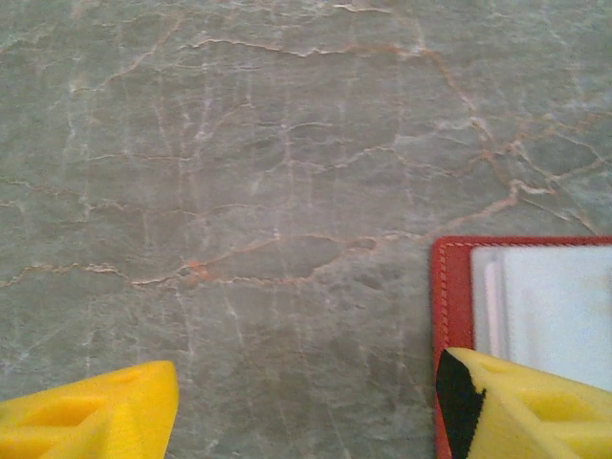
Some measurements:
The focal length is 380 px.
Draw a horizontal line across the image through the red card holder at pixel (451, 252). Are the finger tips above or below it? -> below
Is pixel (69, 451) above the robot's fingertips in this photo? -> no
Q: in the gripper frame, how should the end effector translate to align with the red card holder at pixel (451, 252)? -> 0.052 m to the right and 0.006 m up
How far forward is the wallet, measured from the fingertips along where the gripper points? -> 0.036 m
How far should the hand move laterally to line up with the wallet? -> 0.069 m to the right
